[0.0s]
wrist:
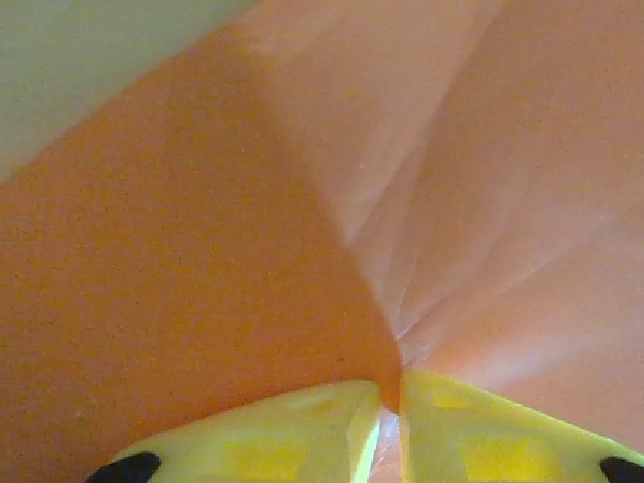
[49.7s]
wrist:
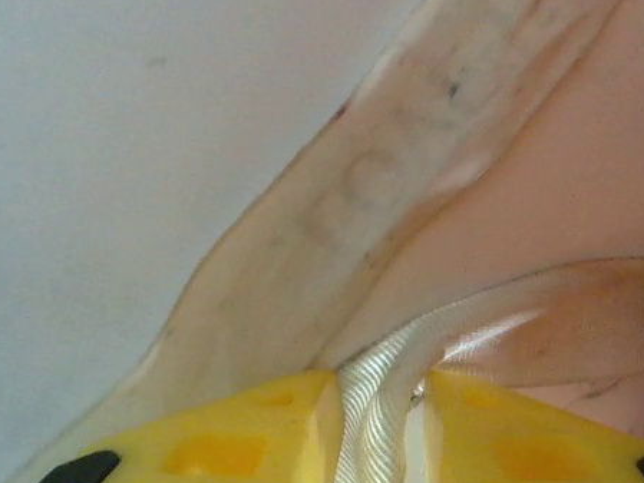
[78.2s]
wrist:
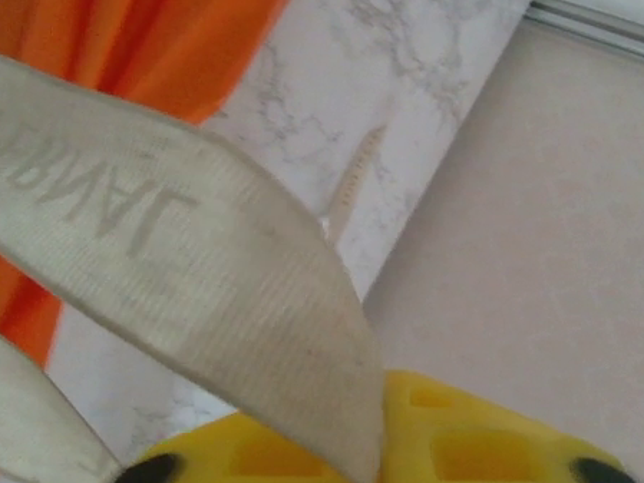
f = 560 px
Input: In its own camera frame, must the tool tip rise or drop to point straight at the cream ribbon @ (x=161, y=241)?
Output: up
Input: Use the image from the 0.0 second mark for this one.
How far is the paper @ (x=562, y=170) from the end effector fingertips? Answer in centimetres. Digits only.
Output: 4.8
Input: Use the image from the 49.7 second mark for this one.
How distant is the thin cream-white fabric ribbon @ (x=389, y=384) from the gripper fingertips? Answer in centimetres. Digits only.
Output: 0.4
